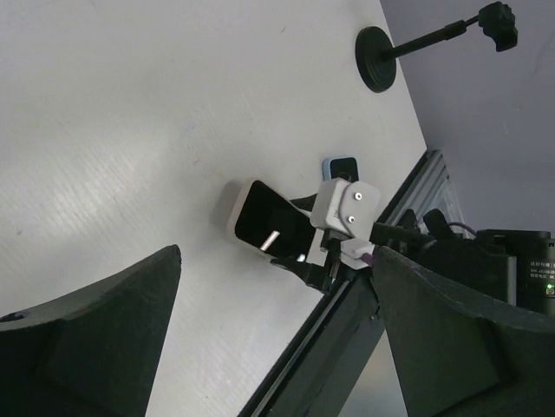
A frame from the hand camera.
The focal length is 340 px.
the surface at (x=29, y=105) camera depth - 26.8 cm
farther of the surface at (x=506, y=157) and the surface at (x=231, y=341) - the surface at (x=506, y=157)
larger camera distance the surface at (x=73, y=262) or the surface at (x=307, y=235) - the surface at (x=307, y=235)
the surface at (x=186, y=163) vs the surface at (x=277, y=164) closest - the surface at (x=186, y=163)
